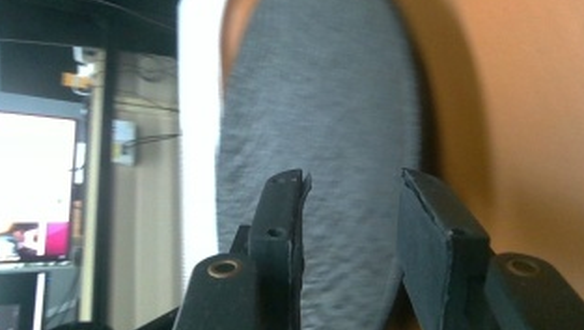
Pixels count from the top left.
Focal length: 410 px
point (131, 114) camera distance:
1.63 metres.
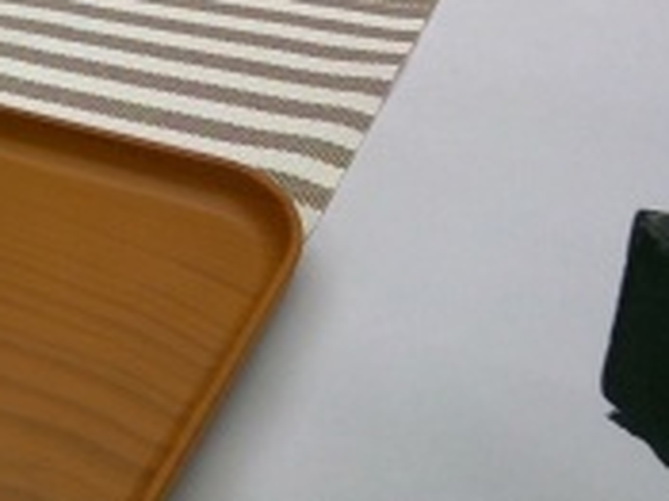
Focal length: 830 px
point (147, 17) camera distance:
0.33 metres.
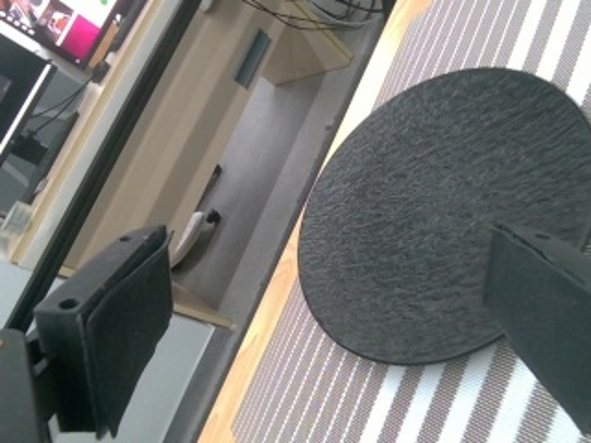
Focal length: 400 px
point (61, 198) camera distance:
1.05 metres.
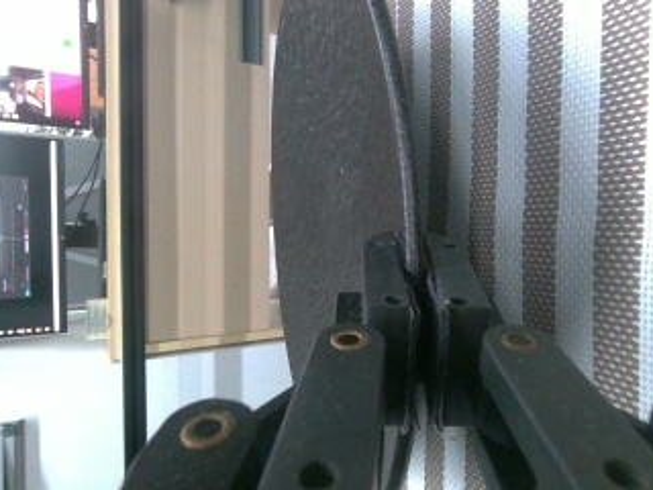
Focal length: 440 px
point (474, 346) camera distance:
0.07 metres.
